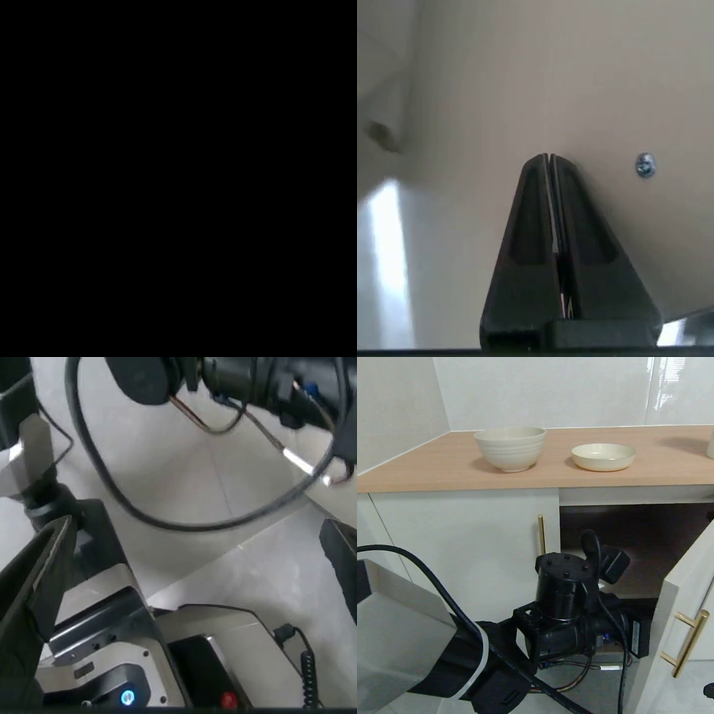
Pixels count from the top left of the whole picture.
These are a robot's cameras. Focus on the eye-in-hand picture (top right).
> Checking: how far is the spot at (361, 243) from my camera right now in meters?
0.676
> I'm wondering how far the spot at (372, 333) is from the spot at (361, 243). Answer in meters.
0.186
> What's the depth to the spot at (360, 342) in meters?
0.587
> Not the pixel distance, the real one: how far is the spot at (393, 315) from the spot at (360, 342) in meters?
0.071
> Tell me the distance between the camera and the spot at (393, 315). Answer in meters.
0.634
